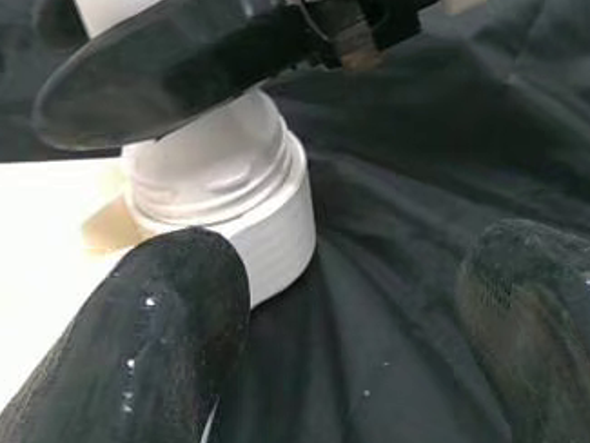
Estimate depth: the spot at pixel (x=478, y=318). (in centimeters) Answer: The depth is 9.6 cm.
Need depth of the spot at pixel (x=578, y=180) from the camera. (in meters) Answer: The spot at pixel (x=578, y=180) sits about 0.237 m away.
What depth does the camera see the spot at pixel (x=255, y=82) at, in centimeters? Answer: 15.5 cm from the camera.
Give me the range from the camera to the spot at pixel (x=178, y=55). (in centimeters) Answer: I'd say 14.5 cm.
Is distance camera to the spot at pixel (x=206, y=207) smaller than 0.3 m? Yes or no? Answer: yes
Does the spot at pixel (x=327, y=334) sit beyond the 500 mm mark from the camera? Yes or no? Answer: no
